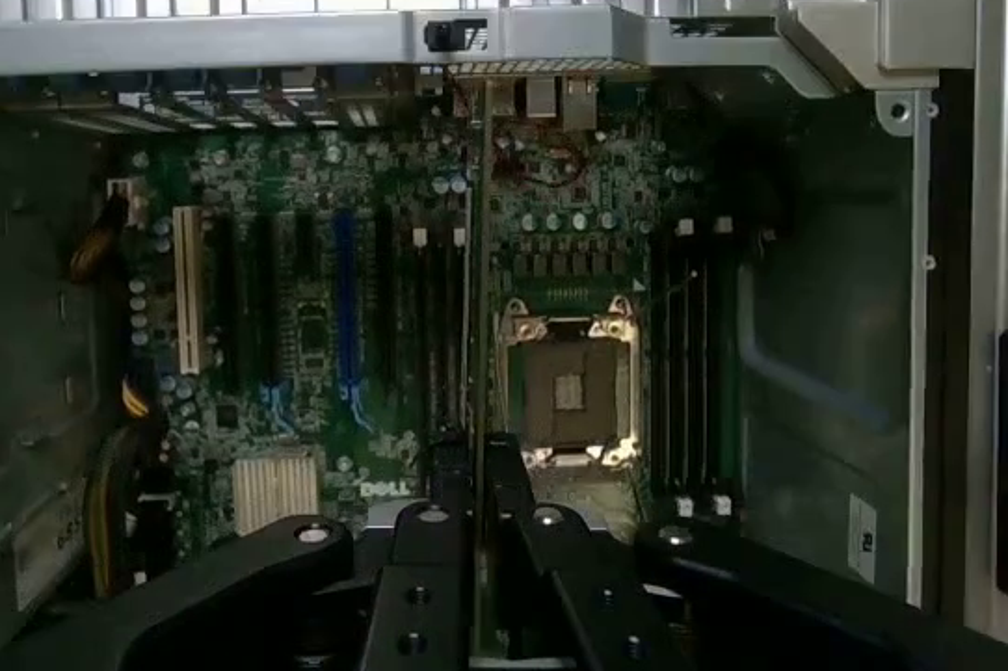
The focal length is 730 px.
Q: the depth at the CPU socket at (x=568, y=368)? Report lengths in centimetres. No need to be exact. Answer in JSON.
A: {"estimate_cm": 39}
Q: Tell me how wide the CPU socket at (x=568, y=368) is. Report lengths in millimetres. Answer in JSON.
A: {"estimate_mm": 74}
